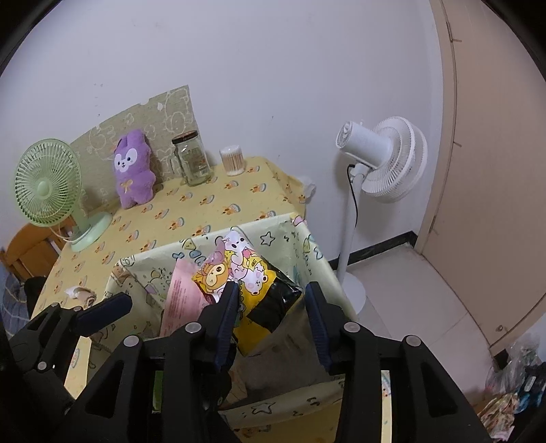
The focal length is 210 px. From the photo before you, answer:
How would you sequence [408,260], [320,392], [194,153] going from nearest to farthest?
[320,392], [194,153], [408,260]

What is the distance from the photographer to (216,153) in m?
0.612

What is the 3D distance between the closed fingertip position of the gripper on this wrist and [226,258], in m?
0.039

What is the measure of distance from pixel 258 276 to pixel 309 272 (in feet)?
0.170

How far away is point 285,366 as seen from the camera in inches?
6.74

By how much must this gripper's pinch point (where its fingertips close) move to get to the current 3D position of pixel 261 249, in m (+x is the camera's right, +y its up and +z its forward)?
(-0.010, 0.022, 0.069)

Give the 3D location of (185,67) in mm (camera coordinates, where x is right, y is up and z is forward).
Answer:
(-246, 477, 418)

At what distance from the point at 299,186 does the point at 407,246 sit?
0.947m

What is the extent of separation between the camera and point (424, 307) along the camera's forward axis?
837mm

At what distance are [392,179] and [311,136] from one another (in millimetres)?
307

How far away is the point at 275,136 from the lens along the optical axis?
24.50 inches

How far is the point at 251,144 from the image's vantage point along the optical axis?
24.38 inches

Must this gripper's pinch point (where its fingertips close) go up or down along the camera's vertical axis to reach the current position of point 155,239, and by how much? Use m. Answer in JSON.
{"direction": "up", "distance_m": 0.028}

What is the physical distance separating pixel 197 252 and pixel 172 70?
1.895 ft

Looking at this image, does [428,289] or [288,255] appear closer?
[288,255]

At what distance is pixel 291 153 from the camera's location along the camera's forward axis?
2.198 ft

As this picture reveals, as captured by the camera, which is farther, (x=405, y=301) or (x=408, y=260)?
(x=408, y=260)

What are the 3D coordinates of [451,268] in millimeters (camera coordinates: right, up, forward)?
(998, -185, 840)

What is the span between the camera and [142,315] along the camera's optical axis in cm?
18.3

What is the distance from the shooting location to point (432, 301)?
2.782ft

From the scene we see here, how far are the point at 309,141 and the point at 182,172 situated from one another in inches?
16.59

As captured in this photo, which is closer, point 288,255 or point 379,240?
point 288,255

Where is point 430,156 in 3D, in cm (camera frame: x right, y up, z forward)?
(78.6, 38.8, 76.9)

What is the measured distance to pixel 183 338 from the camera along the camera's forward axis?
0.226 feet

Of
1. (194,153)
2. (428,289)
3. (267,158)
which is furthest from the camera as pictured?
(428,289)

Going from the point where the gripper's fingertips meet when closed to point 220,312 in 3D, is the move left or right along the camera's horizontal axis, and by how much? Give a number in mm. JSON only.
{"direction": "left", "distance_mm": 24}

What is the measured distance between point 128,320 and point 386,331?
1010 mm
